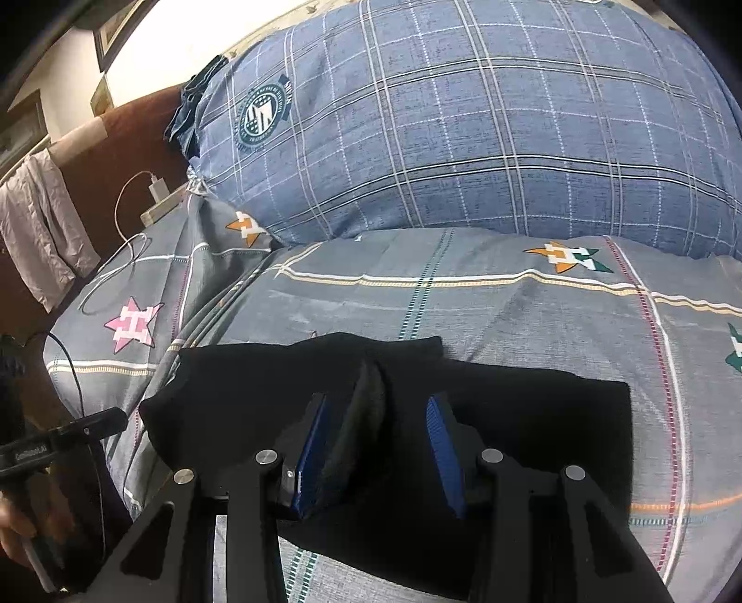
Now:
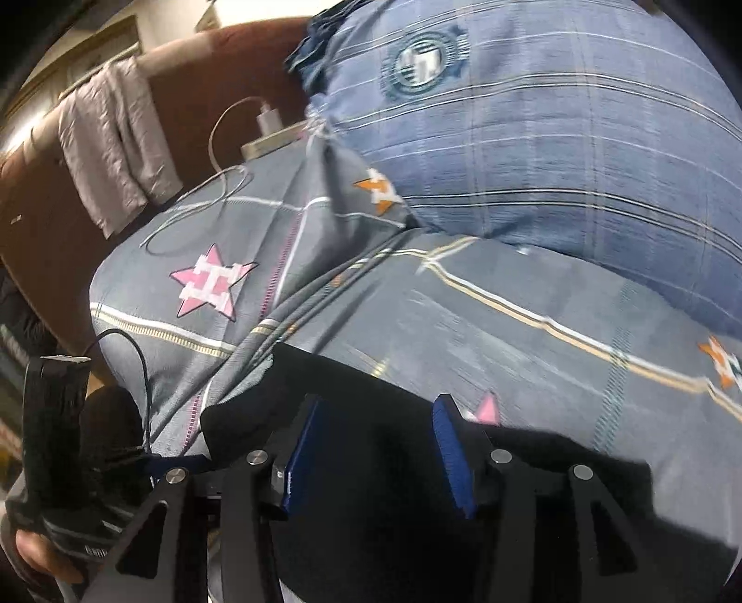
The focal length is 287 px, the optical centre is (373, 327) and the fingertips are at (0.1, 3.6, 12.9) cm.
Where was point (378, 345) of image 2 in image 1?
[244, 332]
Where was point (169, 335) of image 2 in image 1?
[110, 368]
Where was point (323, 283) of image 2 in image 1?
[211, 306]
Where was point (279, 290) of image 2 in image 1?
[181, 318]
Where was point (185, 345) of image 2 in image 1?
[123, 373]
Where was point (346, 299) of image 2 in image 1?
[227, 312]
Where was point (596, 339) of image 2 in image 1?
[403, 276]
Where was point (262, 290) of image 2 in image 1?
[169, 321]
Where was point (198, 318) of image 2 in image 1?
[129, 351]
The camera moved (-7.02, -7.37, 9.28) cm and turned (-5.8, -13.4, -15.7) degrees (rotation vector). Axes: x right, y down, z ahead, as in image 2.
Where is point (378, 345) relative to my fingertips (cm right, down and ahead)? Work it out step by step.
Match in image 1: (244, 332)
Lens distortion: small
Corrected for the turn = (244, 332) rotated by (5.8, 13.4, 15.7) degrees = (324, 280)
Disparity in y = 280 − 345 = -65 px
Pixels from centre = 280 − 327 = -47 px
Depth = (focal length × move down − pixels from centre × move ahead) / disparity = (287 × (-7.37) − (-47) × 9.28) / (-65) = (-2115.19 − (-436.16)) / (-65) = -1679.03 / (-65) = 25.8 cm
Right of the camera = (x − centre x) × depth / focal length = (378 − 373) × 25.8 / 287 = 0.4 cm
Down from the camera = (y − centre y) × depth / focal length = (345 − 327) × 25.8 / 287 = 1.6 cm
From the fingertips = (right, down, depth) − fingertips = (0.4, 1.6, 25.8) − (0.1, 3.6, 12.9) = (0.3, -2.0, 12.9) cm
If I closed now, would that point be between the fingertips? no
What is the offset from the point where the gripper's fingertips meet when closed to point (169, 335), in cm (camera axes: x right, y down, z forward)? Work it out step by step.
Match in image 1: (110, 368)
Lens distortion: too large to triangulate
Depth ≈ 24.8 cm
Right of the camera ≈ -21.7 cm
Down from the camera ≈ 0.9 cm
From the fingertips = (right, down, depth) − fingertips = (-21.7, 0.9, 24.8) − (0.1, 3.6, 12.9) = (-21.8, -2.7, 11.9) cm
If I closed now, would that point be between the fingertips? no
